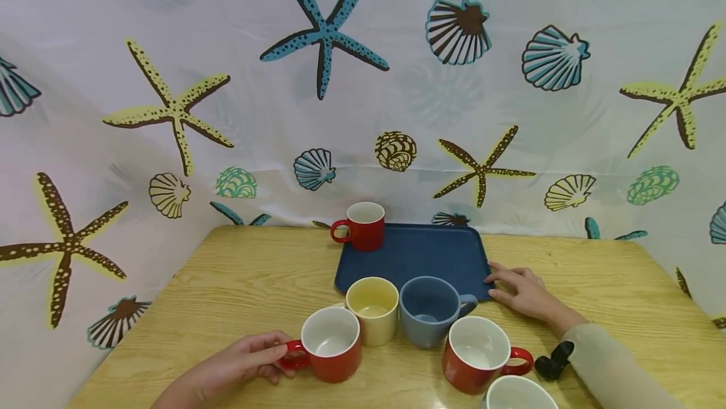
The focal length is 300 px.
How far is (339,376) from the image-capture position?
435 mm

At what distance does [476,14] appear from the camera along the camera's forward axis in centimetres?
42.4

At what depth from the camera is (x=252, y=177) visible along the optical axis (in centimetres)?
64.2

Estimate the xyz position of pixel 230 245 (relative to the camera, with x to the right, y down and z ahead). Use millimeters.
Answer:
(-350, 107, 687)

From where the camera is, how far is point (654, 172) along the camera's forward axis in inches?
22.74

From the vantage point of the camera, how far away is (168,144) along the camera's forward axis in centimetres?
56.6

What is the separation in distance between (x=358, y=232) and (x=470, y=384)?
35.0cm

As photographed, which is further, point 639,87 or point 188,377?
point 639,87

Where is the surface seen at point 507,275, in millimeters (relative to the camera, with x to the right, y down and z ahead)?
(224, 145, 544)

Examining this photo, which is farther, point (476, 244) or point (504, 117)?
point (476, 244)

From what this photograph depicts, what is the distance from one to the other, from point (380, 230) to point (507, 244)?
28.3cm

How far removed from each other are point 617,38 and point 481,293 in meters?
0.49

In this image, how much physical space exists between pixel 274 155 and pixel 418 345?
0.46 metres

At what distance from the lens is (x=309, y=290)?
1.894ft

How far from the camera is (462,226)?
0.71m

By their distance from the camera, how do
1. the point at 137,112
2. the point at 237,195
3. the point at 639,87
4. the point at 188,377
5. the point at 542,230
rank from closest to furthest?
the point at 188,377, the point at 137,112, the point at 639,87, the point at 237,195, the point at 542,230

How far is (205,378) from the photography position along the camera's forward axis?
366 mm

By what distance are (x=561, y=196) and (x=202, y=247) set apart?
79.2cm

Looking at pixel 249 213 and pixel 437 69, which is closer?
pixel 437 69

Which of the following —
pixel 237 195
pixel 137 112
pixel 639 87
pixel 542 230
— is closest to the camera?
pixel 137 112

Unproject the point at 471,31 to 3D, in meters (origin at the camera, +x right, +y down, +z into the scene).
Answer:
(0.129, -0.278, 0.440)

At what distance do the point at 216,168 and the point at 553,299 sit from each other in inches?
26.40

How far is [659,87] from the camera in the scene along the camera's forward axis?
0.48 meters
